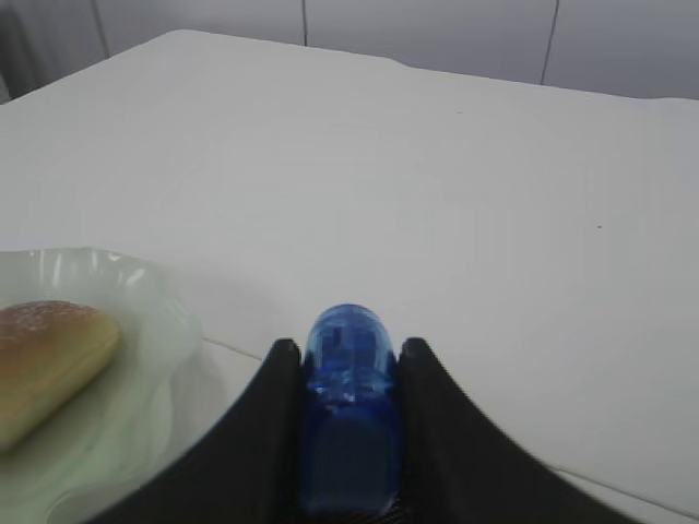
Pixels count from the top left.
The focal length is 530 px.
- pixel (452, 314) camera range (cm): 39.3
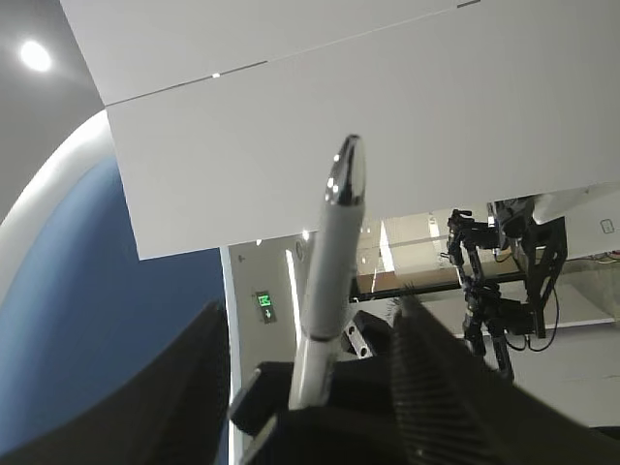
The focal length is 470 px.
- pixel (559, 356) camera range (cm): 350.2
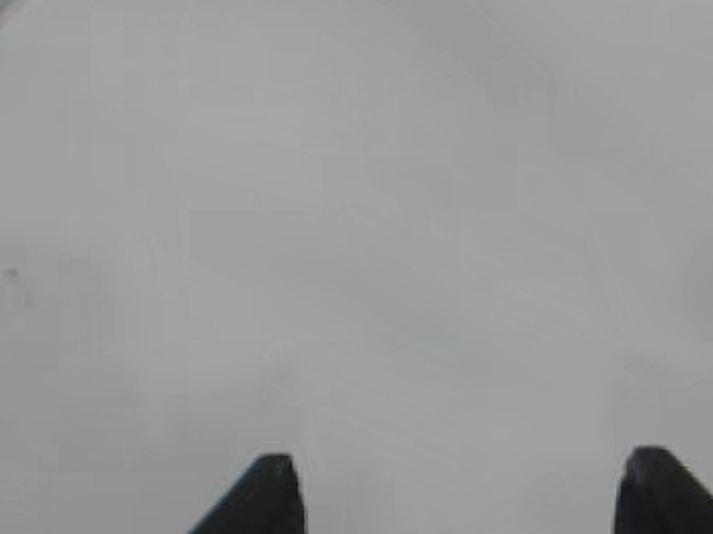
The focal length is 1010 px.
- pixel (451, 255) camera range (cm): 29.1
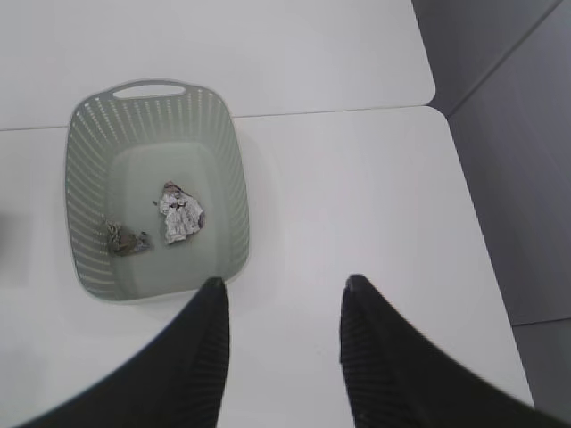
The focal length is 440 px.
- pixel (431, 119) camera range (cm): 58.5
